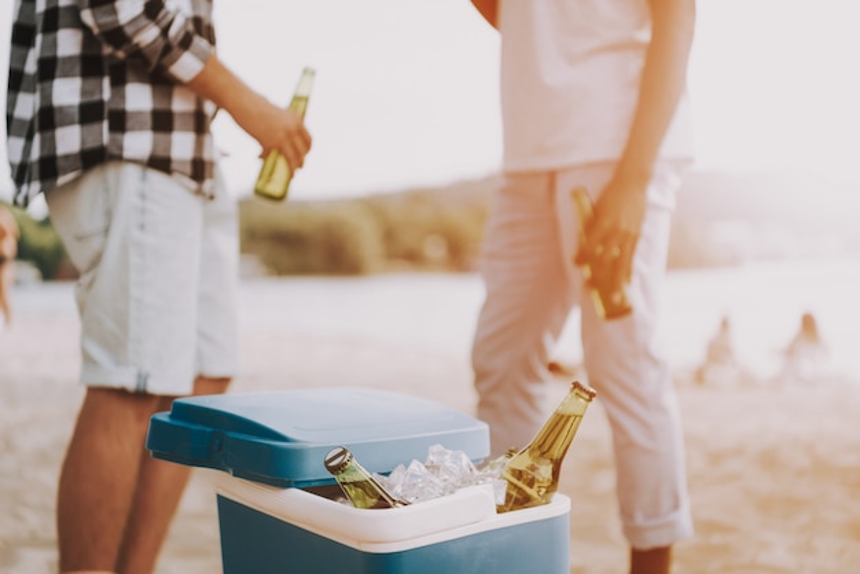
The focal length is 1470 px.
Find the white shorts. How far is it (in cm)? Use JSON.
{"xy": [150, 278], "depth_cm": 222.5}
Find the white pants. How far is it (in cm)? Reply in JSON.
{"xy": [607, 345], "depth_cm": 239.3}
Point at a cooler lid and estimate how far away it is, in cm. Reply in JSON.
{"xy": [308, 431], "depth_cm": 192.1}
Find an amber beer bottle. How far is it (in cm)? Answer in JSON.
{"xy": [274, 159], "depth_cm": 236.5}
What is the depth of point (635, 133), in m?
2.34
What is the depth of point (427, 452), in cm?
198.3
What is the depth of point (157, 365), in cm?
223.2
